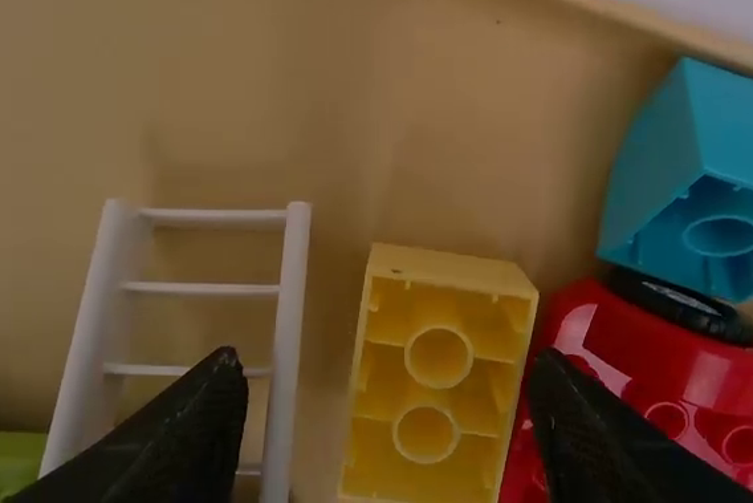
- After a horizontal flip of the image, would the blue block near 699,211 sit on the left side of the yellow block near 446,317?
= yes
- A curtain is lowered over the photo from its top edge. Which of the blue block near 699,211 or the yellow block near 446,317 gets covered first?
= the blue block
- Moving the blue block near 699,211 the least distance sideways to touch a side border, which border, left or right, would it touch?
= right
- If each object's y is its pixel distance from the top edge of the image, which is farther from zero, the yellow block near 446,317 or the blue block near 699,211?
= the yellow block
